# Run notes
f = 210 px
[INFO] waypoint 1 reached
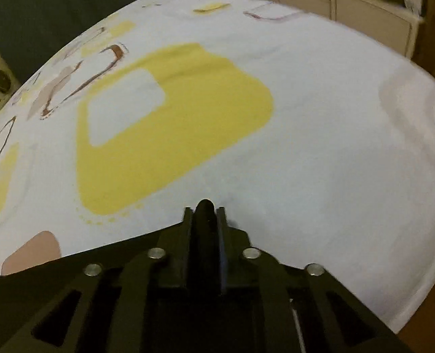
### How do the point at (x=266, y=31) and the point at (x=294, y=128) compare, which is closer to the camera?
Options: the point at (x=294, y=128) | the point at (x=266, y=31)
the point at (x=294, y=128)

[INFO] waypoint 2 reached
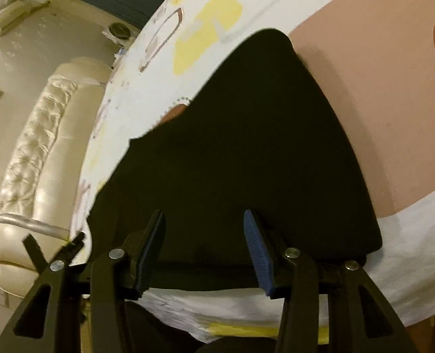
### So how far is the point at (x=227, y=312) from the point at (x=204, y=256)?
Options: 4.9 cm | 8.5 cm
4.9 cm

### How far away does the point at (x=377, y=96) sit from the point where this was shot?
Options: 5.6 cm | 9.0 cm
9.0 cm

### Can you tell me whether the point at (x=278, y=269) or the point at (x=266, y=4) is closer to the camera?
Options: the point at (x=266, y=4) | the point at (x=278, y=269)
the point at (x=278, y=269)

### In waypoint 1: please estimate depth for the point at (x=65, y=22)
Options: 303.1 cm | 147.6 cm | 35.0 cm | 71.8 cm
147.6 cm

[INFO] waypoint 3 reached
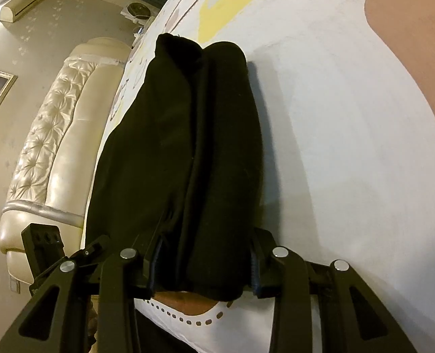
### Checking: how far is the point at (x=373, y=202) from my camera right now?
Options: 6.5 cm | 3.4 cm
6.5 cm

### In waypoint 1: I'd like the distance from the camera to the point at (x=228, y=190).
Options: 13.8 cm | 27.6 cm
13.8 cm

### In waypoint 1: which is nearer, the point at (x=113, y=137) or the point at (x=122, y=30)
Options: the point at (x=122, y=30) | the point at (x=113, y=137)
the point at (x=113, y=137)

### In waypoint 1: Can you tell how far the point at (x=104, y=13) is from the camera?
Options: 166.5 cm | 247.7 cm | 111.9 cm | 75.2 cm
166.5 cm

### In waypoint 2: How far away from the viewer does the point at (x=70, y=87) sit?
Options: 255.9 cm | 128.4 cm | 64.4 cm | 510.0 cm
128.4 cm

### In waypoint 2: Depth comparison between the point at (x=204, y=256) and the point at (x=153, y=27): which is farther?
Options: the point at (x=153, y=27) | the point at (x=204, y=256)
the point at (x=153, y=27)

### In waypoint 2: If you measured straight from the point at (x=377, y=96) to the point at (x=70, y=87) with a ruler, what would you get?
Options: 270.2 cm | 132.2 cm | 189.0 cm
189.0 cm

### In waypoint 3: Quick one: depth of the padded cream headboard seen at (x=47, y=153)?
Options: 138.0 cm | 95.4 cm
95.4 cm

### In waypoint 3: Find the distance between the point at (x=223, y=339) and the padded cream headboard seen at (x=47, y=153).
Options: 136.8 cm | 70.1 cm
136.8 cm

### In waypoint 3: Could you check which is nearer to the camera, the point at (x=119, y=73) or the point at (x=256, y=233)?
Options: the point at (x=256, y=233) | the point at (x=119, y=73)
the point at (x=256, y=233)

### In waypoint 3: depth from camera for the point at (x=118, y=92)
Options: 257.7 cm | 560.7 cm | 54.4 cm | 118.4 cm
118.4 cm

